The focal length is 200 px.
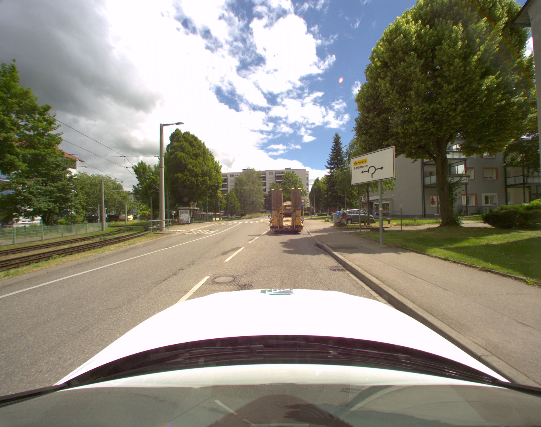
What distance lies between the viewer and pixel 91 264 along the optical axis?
6.48 metres

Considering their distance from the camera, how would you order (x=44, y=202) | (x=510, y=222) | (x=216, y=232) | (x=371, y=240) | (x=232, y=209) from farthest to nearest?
(x=232, y=209) → (x=44, y=202) → (x=216, y=232) → (x=510, y=222) → (x=371, y=240)

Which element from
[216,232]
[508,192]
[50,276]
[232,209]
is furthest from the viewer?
[232,209]

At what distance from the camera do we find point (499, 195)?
84.9 feet

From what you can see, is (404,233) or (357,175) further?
(404,233)

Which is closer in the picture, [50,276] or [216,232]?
[50,276]

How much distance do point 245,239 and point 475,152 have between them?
16.5 m

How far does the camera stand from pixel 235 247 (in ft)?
30.8

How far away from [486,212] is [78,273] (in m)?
18.6

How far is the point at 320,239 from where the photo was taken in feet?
39.0

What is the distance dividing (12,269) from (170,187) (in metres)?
23.9

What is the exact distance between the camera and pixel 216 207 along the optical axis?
152ft

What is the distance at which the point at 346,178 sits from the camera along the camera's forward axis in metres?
17.1

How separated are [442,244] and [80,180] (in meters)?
34.6

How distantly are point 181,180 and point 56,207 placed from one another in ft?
42.1

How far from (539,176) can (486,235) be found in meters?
2.91

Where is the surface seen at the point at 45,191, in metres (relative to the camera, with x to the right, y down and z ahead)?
(-24.40, -2.23, 21.55)

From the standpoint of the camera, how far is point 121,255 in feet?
25.5

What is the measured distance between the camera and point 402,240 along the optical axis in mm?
8768

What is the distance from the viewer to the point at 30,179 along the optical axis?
21.1 m

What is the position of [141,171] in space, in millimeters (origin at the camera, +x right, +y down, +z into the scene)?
(-31412, -9516, 47996)

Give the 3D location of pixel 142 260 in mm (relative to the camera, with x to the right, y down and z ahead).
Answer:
(-4501, 1627, 6928)

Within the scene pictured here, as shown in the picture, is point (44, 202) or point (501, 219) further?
point (44, 202)
